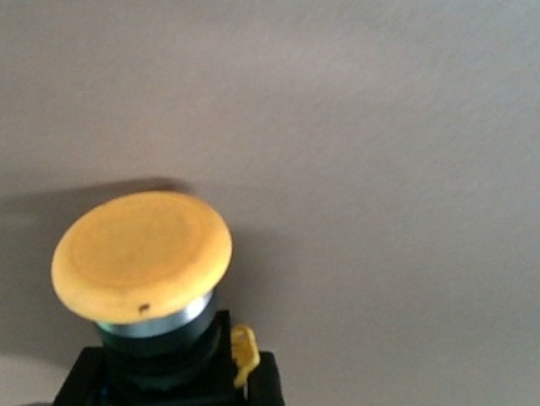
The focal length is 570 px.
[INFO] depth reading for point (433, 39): 12.4cm
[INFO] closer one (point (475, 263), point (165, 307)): Point (165, 307)
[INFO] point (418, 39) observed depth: 12.3cm
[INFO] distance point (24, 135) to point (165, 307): 5.0cm
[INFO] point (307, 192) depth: 14.0cm
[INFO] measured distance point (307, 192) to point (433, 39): 4.4cm
